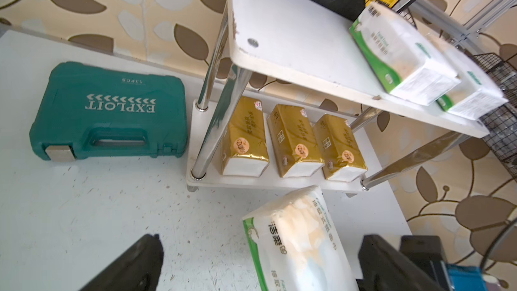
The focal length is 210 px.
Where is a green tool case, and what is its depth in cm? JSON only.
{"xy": [106, 112], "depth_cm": 40.4}
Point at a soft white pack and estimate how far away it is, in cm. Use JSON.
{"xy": [301, 264], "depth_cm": 18.2}
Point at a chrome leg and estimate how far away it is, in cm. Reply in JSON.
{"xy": [238, 77], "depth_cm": 22.4}
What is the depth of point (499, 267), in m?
0.537
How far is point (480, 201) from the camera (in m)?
0.589
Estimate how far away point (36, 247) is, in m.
0.310
